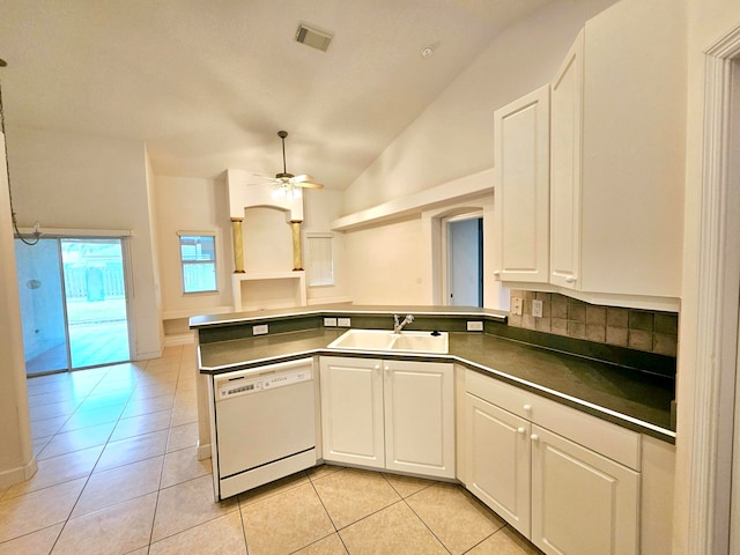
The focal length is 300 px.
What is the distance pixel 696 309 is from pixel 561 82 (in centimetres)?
117

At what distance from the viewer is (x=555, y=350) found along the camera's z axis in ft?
6.15

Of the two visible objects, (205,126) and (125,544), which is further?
(205,126)

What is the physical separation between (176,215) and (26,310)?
98.3 inches

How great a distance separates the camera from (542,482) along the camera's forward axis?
55.3 inches

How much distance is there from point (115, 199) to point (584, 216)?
580 cm

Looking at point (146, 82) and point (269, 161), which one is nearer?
point (146, 82)

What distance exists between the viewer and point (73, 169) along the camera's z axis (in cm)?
429

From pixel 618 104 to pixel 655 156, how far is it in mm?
263

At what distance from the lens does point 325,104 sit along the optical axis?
14.0 ft

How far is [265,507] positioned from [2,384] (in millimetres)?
1956

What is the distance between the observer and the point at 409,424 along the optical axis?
194cm

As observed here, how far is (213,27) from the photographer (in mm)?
2928

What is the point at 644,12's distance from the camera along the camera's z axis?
1065mm

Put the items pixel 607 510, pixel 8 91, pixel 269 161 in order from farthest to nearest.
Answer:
pixel 269 161 → pixel 8 91 → pixel 607 510

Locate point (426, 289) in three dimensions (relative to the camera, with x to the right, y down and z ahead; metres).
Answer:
(0.91, 0.20, 4.96)

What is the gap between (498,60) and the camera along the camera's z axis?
11.7 feet

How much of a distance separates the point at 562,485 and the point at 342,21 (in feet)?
13.3

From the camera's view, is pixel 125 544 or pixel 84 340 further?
pixel 84 340

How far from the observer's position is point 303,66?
3545mm

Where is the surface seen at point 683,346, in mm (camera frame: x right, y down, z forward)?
(1006, 220, 973)

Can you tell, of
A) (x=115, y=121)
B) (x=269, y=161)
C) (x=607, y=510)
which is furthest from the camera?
(x=269, y=161)

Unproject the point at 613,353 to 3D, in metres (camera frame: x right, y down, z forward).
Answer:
(1.29, 0.40, 1.61)
